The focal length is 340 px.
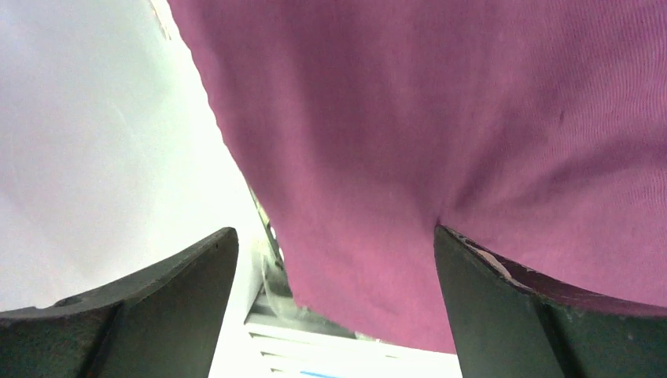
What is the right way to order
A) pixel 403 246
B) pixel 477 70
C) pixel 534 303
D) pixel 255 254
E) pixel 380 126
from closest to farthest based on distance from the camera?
pixel 534 303 < pixel 477 70 < pixel 380 126 < pixel 403 246 < pixel 255 254

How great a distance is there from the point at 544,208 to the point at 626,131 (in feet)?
0.129

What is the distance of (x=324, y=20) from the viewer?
0.370 ft

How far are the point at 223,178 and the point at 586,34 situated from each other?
0.200 m

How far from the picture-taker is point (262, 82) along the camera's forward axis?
0.135 metres

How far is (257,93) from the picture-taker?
0.455 ft

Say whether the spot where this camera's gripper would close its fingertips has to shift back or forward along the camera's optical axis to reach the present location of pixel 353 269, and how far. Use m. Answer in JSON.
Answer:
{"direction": "forward", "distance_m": 0.039}

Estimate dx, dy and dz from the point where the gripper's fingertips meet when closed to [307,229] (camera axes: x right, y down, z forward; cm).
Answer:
(-1.4, 0.2, 2.9)

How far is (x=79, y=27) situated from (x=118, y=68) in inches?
0.77

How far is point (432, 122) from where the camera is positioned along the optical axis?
0.416ft

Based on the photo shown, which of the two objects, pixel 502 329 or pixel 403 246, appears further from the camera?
pixel 403 246

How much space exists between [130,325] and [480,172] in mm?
125

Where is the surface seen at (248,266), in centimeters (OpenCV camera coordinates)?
(-7.1, 6.0, 26.7)

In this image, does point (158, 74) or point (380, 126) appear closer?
point (380, 126)

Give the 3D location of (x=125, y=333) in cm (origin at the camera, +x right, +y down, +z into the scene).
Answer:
(-4.4, 3.0, 7.0)

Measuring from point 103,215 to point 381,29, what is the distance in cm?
14.7

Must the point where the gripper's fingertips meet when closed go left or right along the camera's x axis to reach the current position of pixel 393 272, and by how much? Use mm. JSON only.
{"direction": "right", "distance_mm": 31}

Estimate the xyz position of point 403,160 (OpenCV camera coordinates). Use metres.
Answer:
(0.026, -0.012, 0.140)

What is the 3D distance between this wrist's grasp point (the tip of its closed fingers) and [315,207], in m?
0.021

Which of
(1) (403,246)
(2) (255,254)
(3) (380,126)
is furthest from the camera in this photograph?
(2) (255,254)

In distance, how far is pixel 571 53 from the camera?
0.332 ft

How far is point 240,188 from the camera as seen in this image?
0.241 metres

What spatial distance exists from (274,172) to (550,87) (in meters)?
0.115

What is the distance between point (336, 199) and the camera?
0.158 meters

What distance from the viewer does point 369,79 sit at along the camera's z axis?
0.402 ft

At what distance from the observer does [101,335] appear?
63 millimetres

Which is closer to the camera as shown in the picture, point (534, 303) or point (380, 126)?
point (534, 303)
